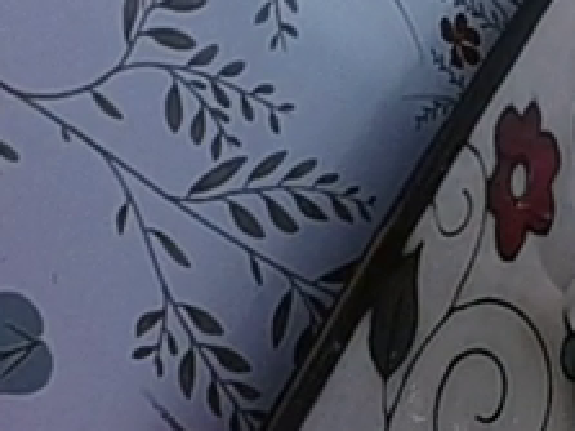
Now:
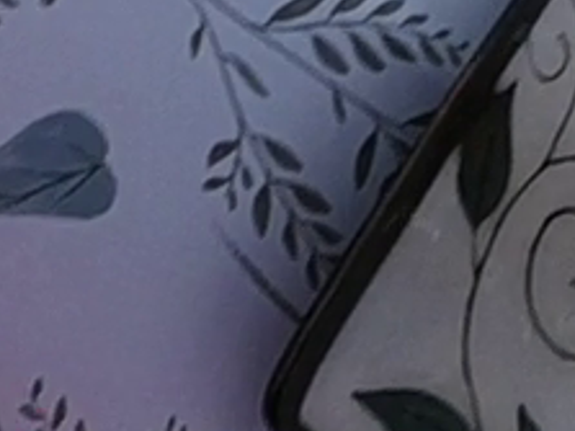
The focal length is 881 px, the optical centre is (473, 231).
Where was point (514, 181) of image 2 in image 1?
[421, 332]
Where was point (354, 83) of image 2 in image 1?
[270, 246]
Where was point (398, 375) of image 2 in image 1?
out of view
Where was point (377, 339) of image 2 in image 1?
out of view
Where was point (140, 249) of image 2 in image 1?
[77, 418]
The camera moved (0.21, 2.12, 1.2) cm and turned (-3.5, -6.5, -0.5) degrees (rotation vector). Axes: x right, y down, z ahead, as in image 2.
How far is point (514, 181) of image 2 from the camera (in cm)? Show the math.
Same point in image 1: (421, 332)
Lens distortion: small
With the camera's turn undone = (421, 332) rotated by (3.5, 6.5, 0.5) degrees = (520, 278)
Parallax in y = 278 - 181 = 97 px
Pixels from centre = 278 - 231 = 47 px
Depth = (focal length * move down - pixels from centre * move ahead) / parallax = (881 * 2.12 - 47 * 1.2) / 97 = (1867.72 - 56.4) / 97 = 1811.32 / 97 = 18.7 cm
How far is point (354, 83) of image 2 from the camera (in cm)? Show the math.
Same point in image 1: (270, 246)
Lens distortion: small
With the camera's turn undone = (270, 246) rotated by (3.5, 6.5, 0.5) degrees = (373, 191)
Parallax in y = 191 - 83 = 108 px
Pixels from centre = 191 - 231 = -40 px
Depth = (focal length * move down - pixels from centre * move ahead) / parallax = (881 * 2.12 - (-40) * 1.2) / 108 = (1867.72 - (-48)) / 108 = 1915.72 / 108 = 17.7 cm
